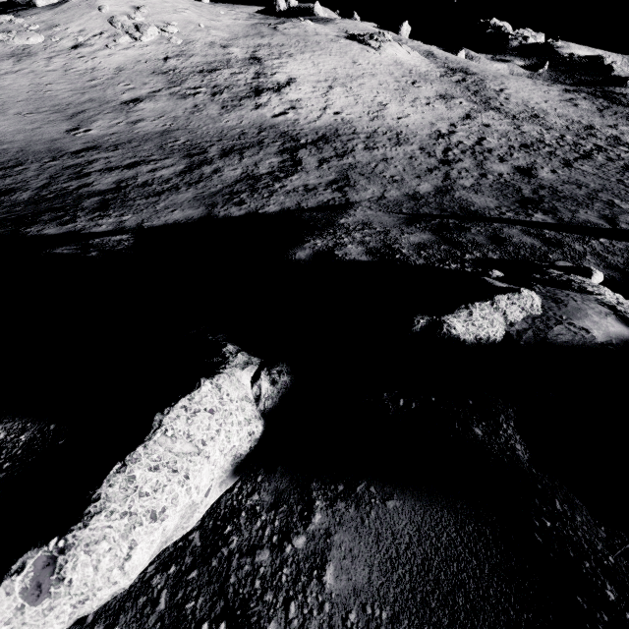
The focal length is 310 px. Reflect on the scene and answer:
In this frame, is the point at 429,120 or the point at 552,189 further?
the point at 429,120

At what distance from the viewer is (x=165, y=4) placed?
27422 millimetres

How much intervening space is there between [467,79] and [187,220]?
3958cm

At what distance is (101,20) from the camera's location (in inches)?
905

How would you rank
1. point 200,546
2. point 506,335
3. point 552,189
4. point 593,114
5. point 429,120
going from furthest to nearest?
point 593,114 → point 429,120 → point 552,189 → point 506,335 → point 200,546

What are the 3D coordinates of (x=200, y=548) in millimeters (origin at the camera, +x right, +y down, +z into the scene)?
(-466, 963, 1292)

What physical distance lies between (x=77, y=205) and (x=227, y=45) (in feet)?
84.8

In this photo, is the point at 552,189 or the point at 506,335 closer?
the point at 506,335

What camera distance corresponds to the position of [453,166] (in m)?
12.8

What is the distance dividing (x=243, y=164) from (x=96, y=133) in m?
7.41

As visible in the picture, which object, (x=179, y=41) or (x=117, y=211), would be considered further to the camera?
(x=179, y=41)

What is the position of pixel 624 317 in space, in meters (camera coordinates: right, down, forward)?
(2.52, 0.03, 2.56)

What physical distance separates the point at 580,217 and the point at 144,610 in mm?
11018

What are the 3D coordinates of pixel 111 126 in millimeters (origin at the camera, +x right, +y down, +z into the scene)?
(-9216, -8546, 14281)

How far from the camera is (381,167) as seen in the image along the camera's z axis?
12.3m

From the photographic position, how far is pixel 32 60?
19.2m

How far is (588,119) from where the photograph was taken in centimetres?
2484

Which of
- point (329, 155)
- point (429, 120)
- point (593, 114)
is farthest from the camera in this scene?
point (593, 114)

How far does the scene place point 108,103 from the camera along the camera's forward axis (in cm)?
1608

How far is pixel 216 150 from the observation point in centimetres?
1271

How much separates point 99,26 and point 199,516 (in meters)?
33.8

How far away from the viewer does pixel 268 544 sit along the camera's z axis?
1314 millimetres

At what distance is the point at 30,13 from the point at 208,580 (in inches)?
1497
